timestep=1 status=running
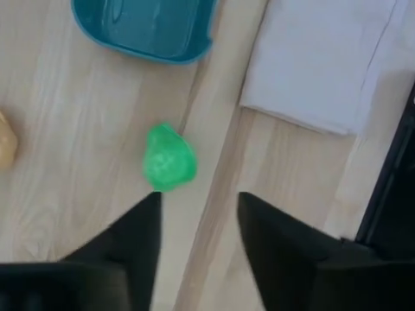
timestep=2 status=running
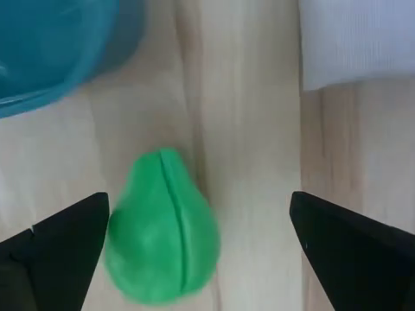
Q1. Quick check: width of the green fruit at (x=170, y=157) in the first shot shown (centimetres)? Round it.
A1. The physical width of the green fruit at (x=170, y=157) in the first shot shown comes out to 5 centimetres.

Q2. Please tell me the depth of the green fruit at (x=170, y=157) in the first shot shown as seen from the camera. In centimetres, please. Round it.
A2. The distance from the camera to the green fruit at (x=170, y=157) in the first shot shown is 24 centimetres.

